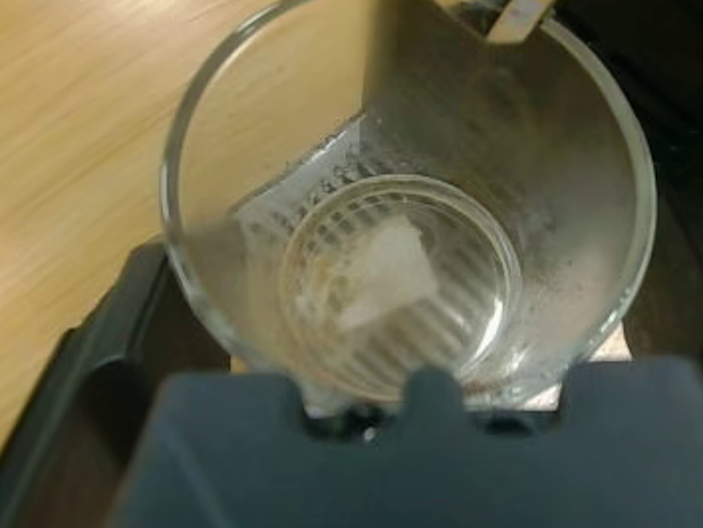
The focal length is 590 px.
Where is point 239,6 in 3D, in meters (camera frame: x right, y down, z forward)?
(-0.041, -0.096, 0.223)

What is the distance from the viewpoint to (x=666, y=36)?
0.081 metres

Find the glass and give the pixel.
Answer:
[410,215]

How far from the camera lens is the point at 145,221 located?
0.196 meters

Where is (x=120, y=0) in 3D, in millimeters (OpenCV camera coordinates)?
(-83, -95, 220)

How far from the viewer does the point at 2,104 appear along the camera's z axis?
8.09 inches

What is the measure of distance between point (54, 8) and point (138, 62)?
36mm

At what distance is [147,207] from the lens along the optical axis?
197 mm

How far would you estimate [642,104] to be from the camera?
94mm

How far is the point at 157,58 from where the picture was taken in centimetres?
21.4

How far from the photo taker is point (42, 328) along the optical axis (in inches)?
7.28

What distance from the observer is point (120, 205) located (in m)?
0.197
